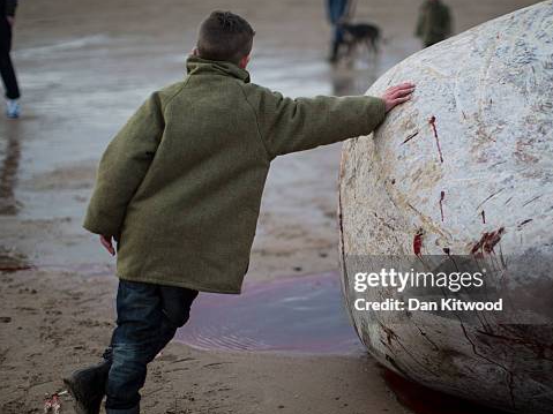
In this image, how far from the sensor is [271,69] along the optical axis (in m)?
13.1

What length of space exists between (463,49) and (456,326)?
1071mm

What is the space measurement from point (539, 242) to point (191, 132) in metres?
1.23

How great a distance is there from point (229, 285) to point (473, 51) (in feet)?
4.16

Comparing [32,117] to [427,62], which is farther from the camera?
[32,117]

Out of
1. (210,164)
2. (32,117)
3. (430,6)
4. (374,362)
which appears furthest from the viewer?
(430,6)

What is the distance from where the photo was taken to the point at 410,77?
3.71m

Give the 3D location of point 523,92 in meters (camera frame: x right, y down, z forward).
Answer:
(0.86, -0.40, 3.36)

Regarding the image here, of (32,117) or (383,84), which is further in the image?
(32,117)

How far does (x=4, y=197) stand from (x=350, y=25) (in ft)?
28.8

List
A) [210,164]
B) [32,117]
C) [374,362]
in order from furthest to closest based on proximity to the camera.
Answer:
1. [32,117]
2. [374,362]
3. [210,164]

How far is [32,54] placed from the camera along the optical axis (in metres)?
14.0

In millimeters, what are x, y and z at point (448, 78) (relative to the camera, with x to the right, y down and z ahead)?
(635, -473, 3566)

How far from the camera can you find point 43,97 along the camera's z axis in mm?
10874

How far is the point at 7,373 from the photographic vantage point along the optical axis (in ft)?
13.1

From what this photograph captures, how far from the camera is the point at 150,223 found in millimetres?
3359

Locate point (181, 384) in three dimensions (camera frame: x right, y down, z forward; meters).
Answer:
(-0.39, 0.73, 3.94)

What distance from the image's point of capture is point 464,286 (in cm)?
324

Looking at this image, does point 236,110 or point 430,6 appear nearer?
point 236,110

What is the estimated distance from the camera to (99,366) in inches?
139

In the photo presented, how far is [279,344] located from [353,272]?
779mm

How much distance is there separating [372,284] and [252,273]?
1848mm

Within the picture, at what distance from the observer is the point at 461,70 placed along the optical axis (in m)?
3.56
